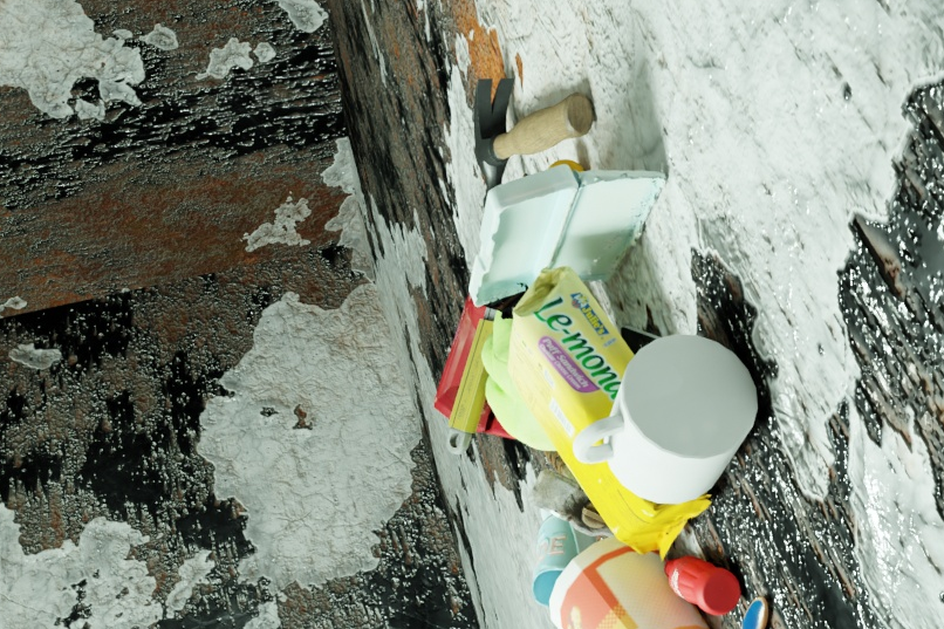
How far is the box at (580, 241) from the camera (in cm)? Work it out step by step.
Edge pixels: (480, 232), (661, 192)
Physical size across the view ≈ 14.8 cm
Apparent size = √((661 - 480)² + (232 - 192)²) = 185 px
Focal length ≈ 1070 px
Depth = focal length · physical size / apparent size = 1070 · 14.8 / 185 = 85.6 cm
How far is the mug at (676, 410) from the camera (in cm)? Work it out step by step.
Edge pixels: (723, 346), (625, 488)
Physical size across the view ≈ 12.0 cm
Apparent size = √((723 - 625)² + (488 - 346)²) = 173 px
Depth = focal length · physical size / apparent size = 1070 · 12.0 / 173 = 74.2 cm
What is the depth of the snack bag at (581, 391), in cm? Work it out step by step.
Edge pixels: (521, 295), (677, 536)
Physical size across the view ≈ 24.2 cm
Apparent size = √((677 - 521)² + (536 - 295)²) = 287 px
Depth = focal length · physical size / apparent size = 1070 · 24.2 / 287 = 90.2 cm
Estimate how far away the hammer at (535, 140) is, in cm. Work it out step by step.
Edge pixels: (474, 119), (595, 119)
Physical size across the view ≈ 11.8 cm
Apparent size = 595 - 474 = 121 px
Depth = focal length · physical size / apparent size = 1070 · 11.8 / 121 = 104.3 cm
